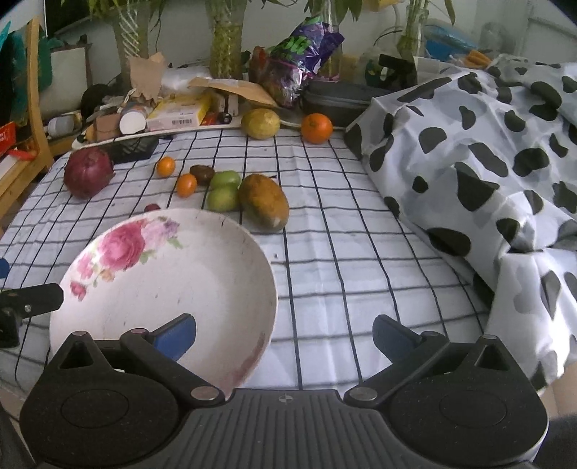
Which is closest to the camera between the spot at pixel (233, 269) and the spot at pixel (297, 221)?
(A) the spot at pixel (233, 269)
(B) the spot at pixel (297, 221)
A
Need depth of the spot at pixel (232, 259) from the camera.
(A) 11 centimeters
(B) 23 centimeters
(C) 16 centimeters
B
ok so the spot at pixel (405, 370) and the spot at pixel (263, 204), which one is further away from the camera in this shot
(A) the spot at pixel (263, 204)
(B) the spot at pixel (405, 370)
A
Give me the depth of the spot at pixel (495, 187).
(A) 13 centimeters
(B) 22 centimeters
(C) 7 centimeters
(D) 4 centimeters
B
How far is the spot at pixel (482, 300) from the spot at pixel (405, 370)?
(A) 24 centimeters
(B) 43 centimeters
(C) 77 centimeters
A
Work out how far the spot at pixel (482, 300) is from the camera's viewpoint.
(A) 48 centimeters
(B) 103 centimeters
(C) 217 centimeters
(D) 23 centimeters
D
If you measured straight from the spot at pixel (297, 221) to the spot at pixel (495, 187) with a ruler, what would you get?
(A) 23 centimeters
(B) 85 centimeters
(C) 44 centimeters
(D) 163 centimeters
A
